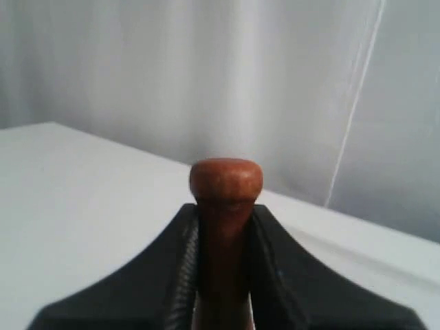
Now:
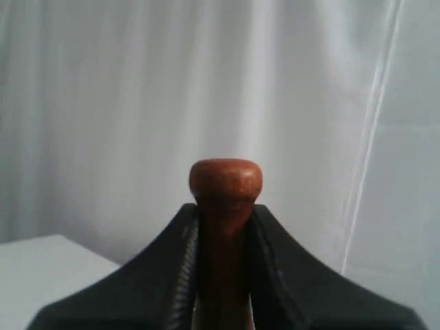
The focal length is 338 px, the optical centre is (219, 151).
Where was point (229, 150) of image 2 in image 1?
[225, 10]
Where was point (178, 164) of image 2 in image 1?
[167, 34]
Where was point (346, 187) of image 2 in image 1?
[357, 38]
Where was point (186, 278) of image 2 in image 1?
on the gripper
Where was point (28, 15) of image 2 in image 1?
out of view
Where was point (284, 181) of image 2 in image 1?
[288, 39]
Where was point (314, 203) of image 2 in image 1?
[320, 61]
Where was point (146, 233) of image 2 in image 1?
[141, 114]
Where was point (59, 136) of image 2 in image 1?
[32, 15]
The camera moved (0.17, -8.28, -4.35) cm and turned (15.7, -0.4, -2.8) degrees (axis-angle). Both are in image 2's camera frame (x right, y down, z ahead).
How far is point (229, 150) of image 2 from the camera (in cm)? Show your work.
In image 1: (225, 10)
Lens distortion: small
Corrected for the turn = (225, 10) rotated by (-15.7, 0.4, 2.8) degrees = (231, 110)
Disparity in y = 110 - 150 = -40 px
Pixels from centre = 110 - 151 = -41 px
Depth = (focal length * move down - pixels from centre * move ahead) / disparity = (338 * (-8.28) - (-41) * (-4.35)) / (-40) = (-2798.64 - 178.35) / (-40) = -2976.99 / (-40) = 74.4 cm
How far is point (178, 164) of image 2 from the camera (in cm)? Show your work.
In image 1: (167, 34)
Lens distortion: small
Corrected for the turn = (167, 34) rotated by (-15.7, 0.4, 2.8) degrees = (175, 129)
Disparity in y = 129 - 164 = -35 px
Pixels from centre = 129 - 151 = -22 px
Depth = (focal length * move down - pixels from centre * move ahead) / disparity = (338 * (-8.28) - (-22) * (-4.35)) / (-35) = (-2798.64 - 95.7) / (-35) = -2894.34 / (-35) = 82.7 cm
